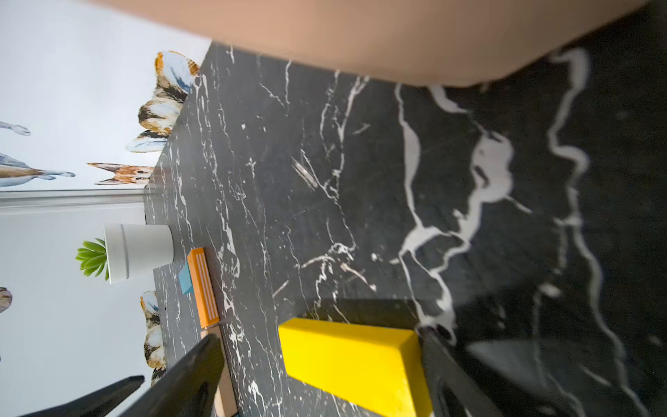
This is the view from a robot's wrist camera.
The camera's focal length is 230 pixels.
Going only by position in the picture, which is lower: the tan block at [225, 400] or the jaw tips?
the tan block at [225, 400]
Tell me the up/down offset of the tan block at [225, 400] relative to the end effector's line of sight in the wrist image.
19.0 cm down
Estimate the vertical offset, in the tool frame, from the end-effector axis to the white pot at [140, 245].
12.5 cm down
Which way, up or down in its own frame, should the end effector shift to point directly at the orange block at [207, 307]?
down
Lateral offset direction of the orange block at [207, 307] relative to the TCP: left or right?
left
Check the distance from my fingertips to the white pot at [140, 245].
40.7 cm
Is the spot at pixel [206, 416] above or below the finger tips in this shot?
below
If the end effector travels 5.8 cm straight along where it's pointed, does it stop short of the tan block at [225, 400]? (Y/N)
Y
